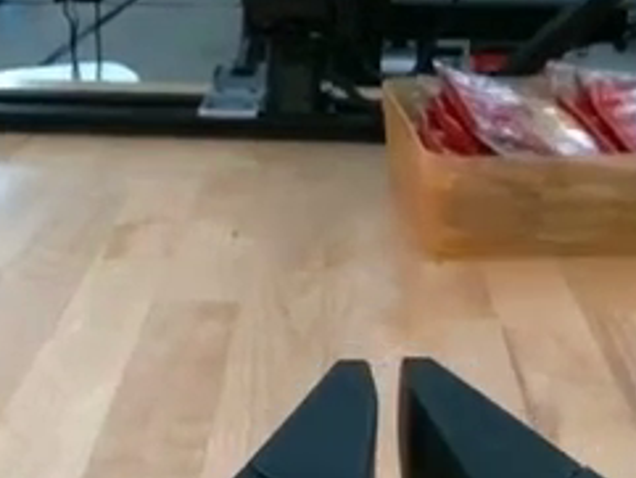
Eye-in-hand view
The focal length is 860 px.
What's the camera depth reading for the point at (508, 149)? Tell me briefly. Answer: It's roughly 51.1 centimeters from the lens.
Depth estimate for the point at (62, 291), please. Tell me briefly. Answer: Around 48.8 centimeters.
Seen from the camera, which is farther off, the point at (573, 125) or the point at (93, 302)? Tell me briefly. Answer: The point at (573, 125) is the more distant one.
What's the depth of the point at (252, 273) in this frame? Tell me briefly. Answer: It's about 51.3 centimeters away.
